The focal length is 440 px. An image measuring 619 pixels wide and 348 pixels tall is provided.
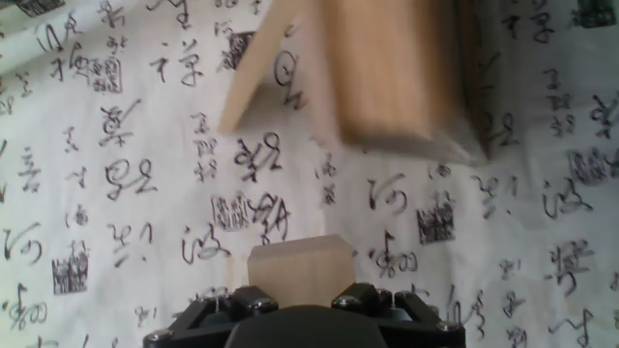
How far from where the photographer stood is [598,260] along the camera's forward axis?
369 millimetres

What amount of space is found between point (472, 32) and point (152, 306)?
34.5cm

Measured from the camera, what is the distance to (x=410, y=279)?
0.364 metres

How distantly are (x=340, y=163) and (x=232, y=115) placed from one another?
10.3 centimetres

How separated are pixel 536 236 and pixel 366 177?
151 millimetres

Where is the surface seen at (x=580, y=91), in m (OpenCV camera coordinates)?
(0.229, -0.067, 0.375)

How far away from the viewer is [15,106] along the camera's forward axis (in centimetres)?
36.6

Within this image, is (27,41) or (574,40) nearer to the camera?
(27,41)

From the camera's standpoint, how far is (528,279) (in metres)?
0.367

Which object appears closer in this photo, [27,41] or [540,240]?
[27,41]

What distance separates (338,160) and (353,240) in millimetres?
68

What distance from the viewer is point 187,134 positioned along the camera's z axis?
367 millimetres

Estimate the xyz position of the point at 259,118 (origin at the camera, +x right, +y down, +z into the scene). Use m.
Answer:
(-0.044, -0.043, 0.367)

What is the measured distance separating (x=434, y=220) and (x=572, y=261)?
12.0 centimetres

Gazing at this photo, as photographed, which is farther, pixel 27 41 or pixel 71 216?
pixel 71 216

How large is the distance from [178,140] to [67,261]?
134mm

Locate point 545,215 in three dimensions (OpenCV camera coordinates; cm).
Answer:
(19.5, 3.8, 36.9)

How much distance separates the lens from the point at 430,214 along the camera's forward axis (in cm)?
36.7

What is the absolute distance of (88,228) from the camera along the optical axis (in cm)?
36.1

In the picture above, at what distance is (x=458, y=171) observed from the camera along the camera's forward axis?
0.369 m

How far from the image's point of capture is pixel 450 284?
1.199 feet
